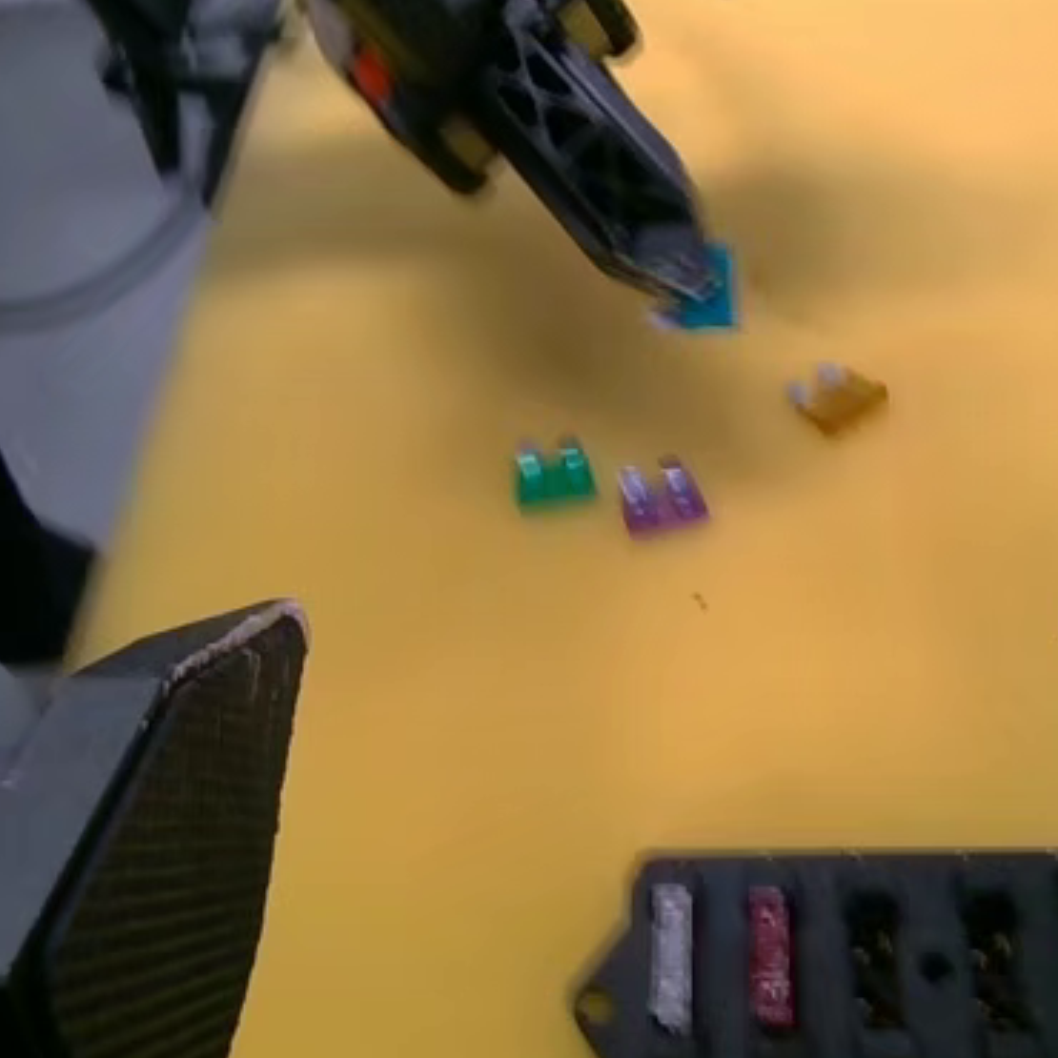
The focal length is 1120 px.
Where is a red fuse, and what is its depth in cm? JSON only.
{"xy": [770, 919], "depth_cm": 18.1}
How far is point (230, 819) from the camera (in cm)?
8.3
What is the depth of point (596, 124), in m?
0.260
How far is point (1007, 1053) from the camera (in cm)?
16.7
